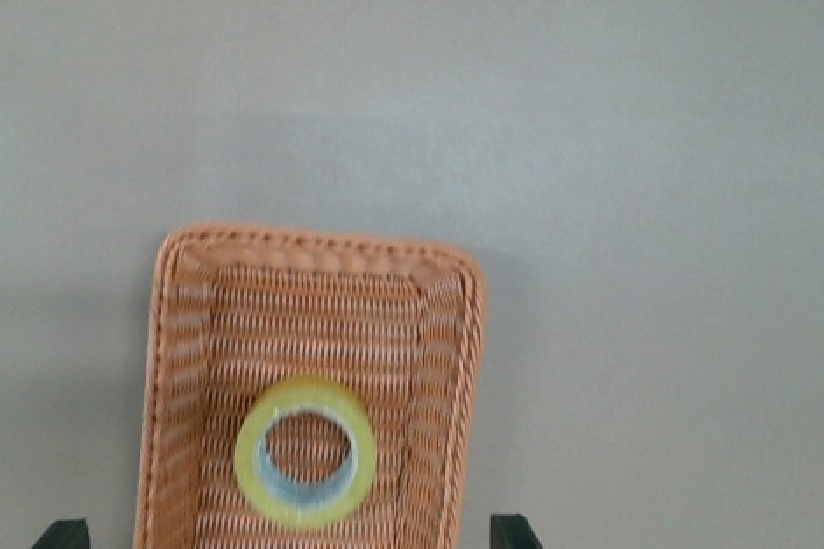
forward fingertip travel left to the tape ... 35.0 centimeters.
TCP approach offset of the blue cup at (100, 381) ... Blue cup not found.
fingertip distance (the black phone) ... No black phone in this image.
